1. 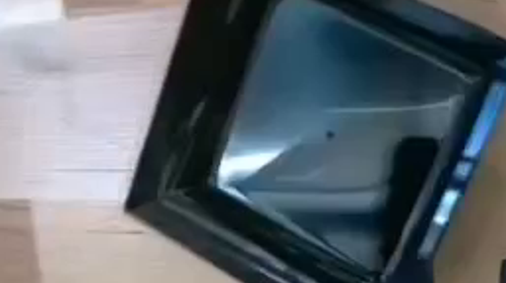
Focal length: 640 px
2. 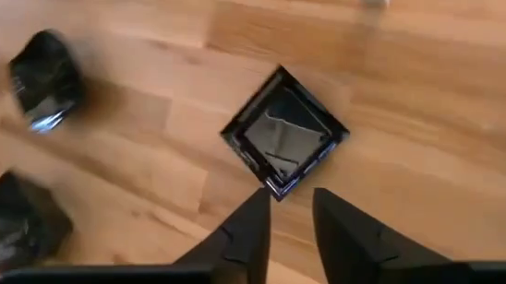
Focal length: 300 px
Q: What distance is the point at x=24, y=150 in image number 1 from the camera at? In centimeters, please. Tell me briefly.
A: 18.6 cm or so.
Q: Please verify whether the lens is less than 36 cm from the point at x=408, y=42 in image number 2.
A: Yes.
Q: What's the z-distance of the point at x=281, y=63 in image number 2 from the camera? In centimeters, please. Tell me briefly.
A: Maybe 20.4 cm.
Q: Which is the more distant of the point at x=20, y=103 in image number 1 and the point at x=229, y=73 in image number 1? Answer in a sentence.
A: That's the point at x=20, y=103 in image number 1.
